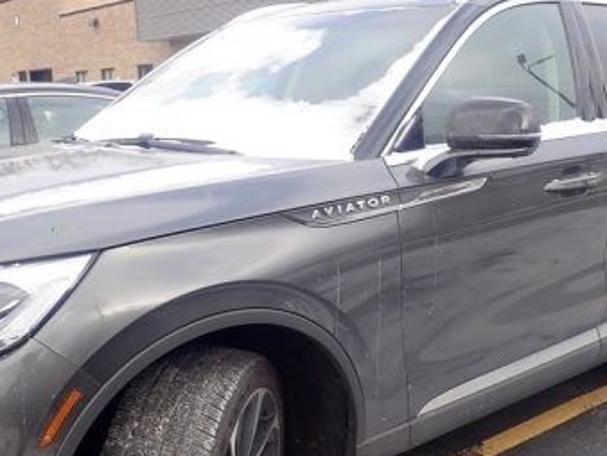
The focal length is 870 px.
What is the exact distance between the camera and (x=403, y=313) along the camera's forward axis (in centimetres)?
271

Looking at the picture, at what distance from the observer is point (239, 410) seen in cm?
230

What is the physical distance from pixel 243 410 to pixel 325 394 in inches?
15.8

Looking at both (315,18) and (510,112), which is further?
(315,18)

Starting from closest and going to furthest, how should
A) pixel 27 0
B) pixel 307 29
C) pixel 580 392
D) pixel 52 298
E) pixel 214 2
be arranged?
pixel 52 298
pixel 307 29
pixel 580 392
pixel 214 2
pixel 27 0

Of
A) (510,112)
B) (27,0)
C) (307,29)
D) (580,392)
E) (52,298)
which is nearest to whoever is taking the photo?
(52,298)

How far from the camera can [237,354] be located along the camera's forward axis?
2.35 metres

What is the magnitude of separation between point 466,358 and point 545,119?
104 cm

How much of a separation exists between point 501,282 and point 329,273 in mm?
845

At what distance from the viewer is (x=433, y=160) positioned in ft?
9.24

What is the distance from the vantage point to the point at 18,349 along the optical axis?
1879 millimetres

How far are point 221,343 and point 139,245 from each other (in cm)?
43

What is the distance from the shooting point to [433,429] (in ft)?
9.59

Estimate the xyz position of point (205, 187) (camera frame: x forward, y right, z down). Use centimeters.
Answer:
(239, -27, -11)

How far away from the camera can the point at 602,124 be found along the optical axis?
361 cm

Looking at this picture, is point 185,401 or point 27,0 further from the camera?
point 27,0

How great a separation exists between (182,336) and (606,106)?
7.57 feet

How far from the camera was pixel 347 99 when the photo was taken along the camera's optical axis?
298 centimetres

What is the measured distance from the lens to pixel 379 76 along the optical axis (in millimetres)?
3004

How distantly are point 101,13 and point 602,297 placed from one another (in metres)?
35.6

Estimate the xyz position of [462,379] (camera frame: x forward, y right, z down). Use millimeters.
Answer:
(2973, 546, 523)

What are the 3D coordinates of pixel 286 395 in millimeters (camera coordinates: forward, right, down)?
(2738, -54, 537)

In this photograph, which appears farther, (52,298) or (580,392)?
(580,392)
